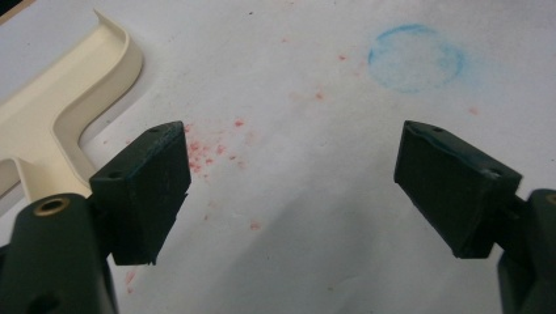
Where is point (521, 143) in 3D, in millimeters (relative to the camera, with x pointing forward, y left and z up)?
(115, -99, 6)

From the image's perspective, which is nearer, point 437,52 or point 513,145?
point 513,145

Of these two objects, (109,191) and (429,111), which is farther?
(429,111)

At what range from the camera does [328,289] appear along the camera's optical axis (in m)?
0.11

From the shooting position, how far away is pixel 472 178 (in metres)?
0.07

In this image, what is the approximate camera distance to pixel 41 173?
16.2cm

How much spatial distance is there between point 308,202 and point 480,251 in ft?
0.21

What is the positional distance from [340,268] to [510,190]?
0.209 feet

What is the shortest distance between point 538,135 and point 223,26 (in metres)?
0.19

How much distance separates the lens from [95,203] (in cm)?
7.0

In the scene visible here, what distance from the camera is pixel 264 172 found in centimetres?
13.8

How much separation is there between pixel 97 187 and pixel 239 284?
0.232 ft

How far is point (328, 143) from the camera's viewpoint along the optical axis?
0.449 feet

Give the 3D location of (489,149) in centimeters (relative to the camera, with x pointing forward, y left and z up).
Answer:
(11.7, -8.7, 0.3)

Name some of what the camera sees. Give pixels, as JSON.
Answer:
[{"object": "faint blue chalky ring", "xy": [415, 59]}]

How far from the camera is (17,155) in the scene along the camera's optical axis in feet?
0.62

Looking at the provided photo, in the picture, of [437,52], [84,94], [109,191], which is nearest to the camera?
[109,191]

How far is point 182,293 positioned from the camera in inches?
4.69
